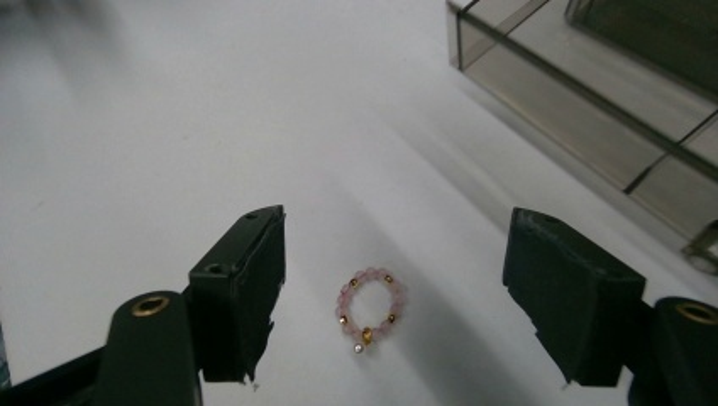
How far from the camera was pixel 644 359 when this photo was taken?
0.205ft

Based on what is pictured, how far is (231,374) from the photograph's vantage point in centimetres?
6.8

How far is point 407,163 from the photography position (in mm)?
167

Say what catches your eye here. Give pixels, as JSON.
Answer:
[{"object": "ring", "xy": [370, 308]}]

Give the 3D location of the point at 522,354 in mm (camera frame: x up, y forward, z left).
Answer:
(-52, 125, -56)

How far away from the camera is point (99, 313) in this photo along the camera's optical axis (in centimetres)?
16.8

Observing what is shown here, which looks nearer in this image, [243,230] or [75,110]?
[243,230]

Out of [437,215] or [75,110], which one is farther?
[75,110]

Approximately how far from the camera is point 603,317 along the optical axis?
0.214 feet

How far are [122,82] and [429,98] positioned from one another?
200 millimetres

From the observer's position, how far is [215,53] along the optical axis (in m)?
0.231

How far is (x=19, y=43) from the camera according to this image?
28.8 cm

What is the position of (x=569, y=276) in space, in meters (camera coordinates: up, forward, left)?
(-0.015, 0.072, -0.042)

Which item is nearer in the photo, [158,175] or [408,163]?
[408,163]

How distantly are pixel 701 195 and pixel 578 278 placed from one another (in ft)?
0.164

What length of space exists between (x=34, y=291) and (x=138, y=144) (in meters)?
0.090

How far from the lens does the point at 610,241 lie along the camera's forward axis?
0.135 m

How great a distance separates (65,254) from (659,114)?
28.5 centimetres
